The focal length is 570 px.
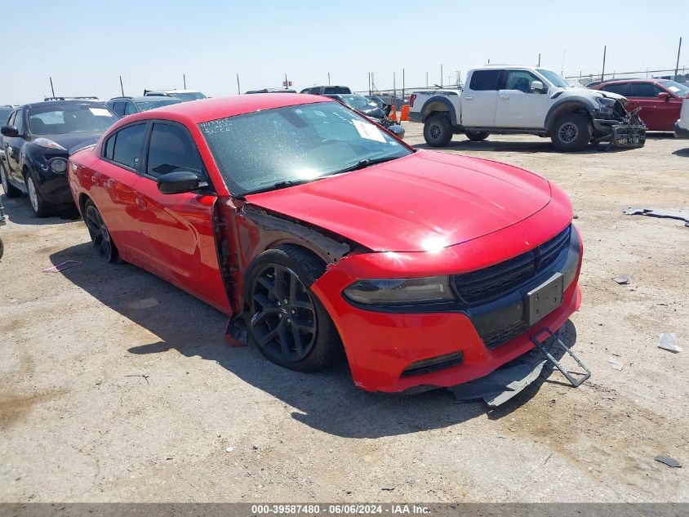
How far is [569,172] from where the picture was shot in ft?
32.8

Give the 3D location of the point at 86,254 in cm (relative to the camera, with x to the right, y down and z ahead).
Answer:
(-293, -5, 646)

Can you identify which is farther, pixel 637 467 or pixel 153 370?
pixel 153 370

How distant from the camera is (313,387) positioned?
10.9ft

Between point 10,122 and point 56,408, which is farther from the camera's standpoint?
point 10,122

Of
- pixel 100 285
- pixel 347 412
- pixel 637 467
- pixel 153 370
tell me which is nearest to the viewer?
pixel 637 467

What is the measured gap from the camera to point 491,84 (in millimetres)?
13911

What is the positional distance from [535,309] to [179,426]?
6.59 ft

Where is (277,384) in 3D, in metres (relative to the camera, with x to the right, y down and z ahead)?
(-0.40, 0.75, 3.39)

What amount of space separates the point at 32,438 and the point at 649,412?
322cm

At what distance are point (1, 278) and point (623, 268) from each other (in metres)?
6.03

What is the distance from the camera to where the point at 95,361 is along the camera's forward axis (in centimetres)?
387

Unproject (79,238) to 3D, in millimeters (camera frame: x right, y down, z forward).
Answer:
(-3386, -261, 7260)

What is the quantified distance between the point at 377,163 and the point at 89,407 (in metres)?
2.47

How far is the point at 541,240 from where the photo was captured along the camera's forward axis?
3.12m

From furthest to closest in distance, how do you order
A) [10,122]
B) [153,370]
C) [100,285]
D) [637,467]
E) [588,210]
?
[10,122] > [588,210] > [100,285] > [153,370] > [637,467]

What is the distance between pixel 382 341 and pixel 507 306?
0.67 metres

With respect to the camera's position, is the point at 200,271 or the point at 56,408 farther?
the point at 200,271

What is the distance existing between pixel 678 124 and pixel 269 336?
38.5ft

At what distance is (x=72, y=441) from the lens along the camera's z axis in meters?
2.99

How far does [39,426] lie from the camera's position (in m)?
3.16

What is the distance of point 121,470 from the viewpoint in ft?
8.98

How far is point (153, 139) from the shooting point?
4.66 m
